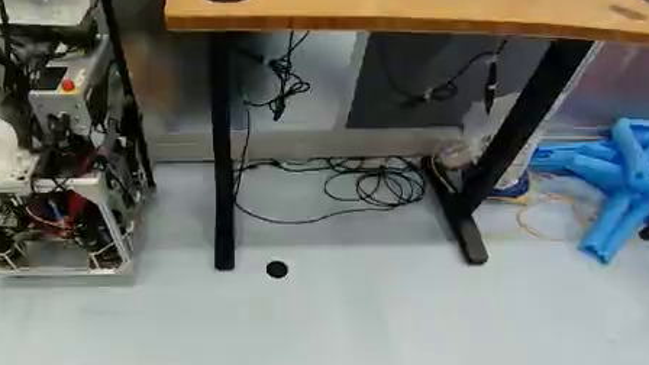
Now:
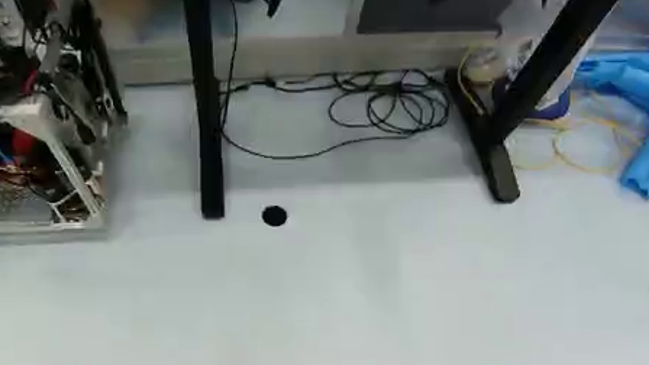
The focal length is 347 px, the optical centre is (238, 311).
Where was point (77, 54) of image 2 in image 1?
[122, 139]
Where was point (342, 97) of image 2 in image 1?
[335, 177]
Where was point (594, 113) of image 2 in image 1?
[553, 191]
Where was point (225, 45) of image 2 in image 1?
[240, 134]
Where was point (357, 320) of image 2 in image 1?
[347, 360]
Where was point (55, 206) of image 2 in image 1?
[93, 255]
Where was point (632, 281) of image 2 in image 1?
[594, 333]
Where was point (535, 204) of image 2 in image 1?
[502, 266]
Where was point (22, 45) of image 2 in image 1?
[88, 135]
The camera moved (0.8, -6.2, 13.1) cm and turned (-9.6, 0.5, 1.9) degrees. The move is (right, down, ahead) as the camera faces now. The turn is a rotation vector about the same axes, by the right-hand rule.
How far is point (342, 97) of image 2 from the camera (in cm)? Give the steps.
In image 1: (335, 177)
Lens distortion: small
With the camera's turn undone = (335, 177) rotated by (9.6, -0.5, -1.9) degrees = (334, 102)
Shift in x = 334 - 342 = -8 px, too small to triangulate
Estimated depth ≈ 119.7 cm
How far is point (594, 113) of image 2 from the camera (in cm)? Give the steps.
In image 1: (553, 191)
Lens distortion: too large to triangulate
Estimated depth ≈ 118.8 cm
